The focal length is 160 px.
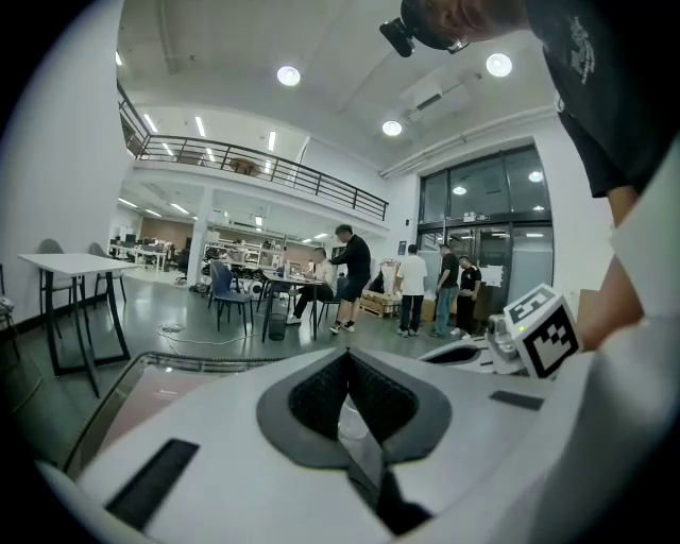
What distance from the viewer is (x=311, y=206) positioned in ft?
13.063

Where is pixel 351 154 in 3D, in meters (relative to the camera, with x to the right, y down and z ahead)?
(0.289, -3.695, 4.411)

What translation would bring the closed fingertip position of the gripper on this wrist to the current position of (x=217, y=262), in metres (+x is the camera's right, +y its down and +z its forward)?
(-1.472, -0.151, 1.497)

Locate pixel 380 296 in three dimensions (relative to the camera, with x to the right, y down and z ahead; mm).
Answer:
(898, 595, 3617)

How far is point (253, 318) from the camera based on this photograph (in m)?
2.179

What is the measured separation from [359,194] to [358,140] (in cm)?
182.7

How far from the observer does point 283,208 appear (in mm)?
3945

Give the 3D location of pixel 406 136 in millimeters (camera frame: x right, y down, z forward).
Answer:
(2008, -4214, 3931)

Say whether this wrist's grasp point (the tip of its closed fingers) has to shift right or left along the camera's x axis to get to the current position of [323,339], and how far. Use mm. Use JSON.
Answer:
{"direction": "left", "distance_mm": 248}

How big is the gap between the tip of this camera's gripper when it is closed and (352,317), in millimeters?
2394

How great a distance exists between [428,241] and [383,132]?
12.141 feet

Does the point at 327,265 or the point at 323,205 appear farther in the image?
the point at 323,205

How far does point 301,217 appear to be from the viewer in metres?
4.476

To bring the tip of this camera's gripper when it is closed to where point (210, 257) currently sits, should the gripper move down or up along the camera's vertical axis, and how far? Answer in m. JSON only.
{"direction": "up", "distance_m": 0.362}

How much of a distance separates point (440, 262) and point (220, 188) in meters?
5.605

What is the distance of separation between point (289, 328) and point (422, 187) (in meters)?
5.392

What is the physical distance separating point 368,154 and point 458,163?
2.804m

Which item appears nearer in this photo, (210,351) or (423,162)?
(210,351)

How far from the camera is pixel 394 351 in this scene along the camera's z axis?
191.8 cm

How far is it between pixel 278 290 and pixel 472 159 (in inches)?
222.17

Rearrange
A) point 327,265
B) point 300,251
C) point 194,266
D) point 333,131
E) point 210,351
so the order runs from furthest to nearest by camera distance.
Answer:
point 300,251
point 333,131
point 194,266
point 327,265
point 210,351

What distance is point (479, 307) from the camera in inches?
110.86

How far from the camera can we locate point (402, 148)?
4.458m

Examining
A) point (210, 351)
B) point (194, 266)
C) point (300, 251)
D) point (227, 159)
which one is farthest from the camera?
point (300, 251)

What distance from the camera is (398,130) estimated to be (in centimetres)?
319.2

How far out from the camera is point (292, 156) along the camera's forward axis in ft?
18.426

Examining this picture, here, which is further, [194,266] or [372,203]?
[372,203]
